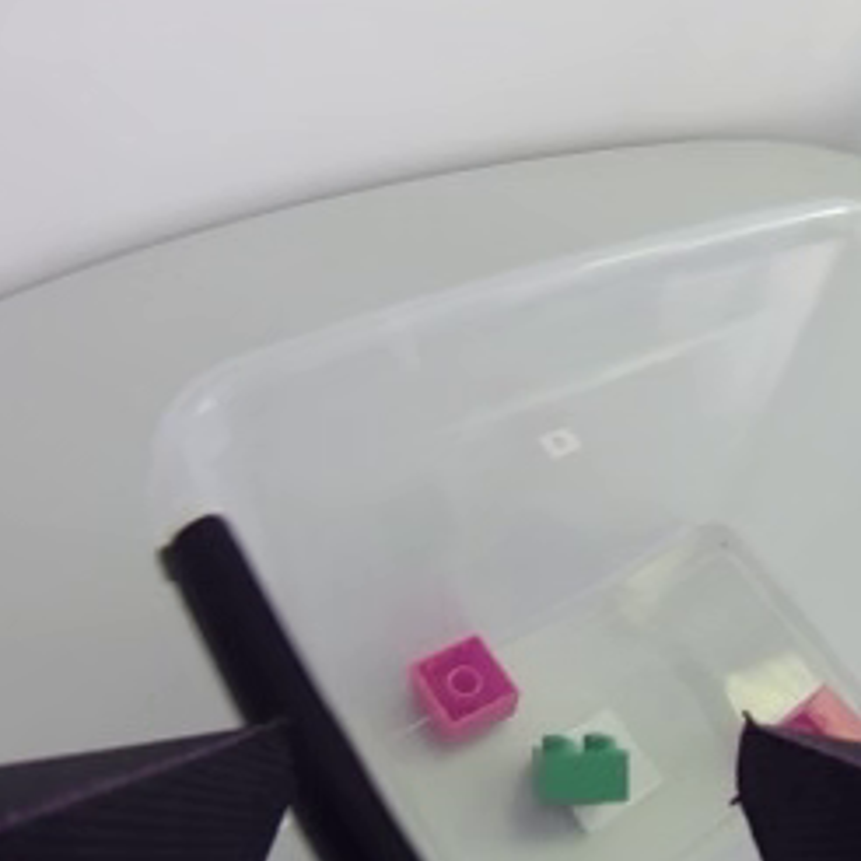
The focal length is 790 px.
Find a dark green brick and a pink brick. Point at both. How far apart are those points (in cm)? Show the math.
Dark green brick: pixel (579, 771), depth ≈ 29.1 cm
Pink brick: pixel (467, 680), depth ≈ 30.7 cm
Offset in the image plane ≈ 5.4 cm
Depth offset = 30.7 − 29.1 = 1.6 cm
Total distance = √(offset in the image plane² + depth offset²) = √(5.4² + 1.6²) = 5.6 cm
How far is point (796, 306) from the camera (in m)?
0.29
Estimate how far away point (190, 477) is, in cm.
15.2
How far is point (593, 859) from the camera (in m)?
0.29
